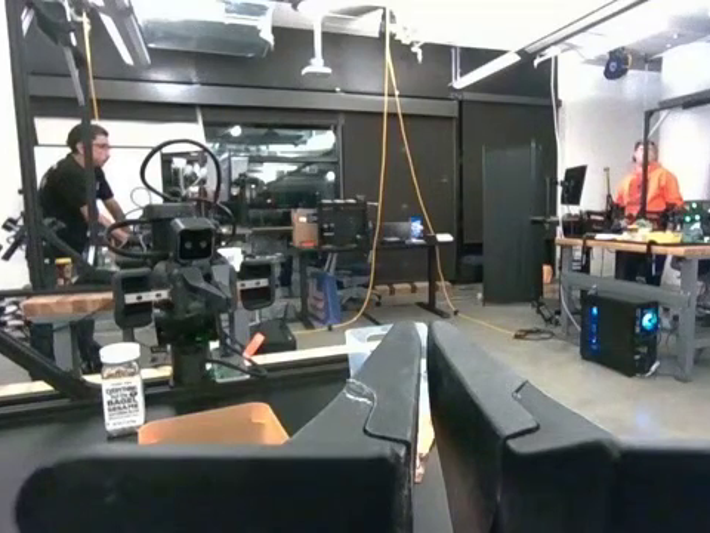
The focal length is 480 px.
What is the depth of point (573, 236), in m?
4.156
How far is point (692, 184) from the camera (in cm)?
476.1
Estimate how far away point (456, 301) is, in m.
5.783
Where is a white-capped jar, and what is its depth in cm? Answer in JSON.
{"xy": [123, 385], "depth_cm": 58.9}
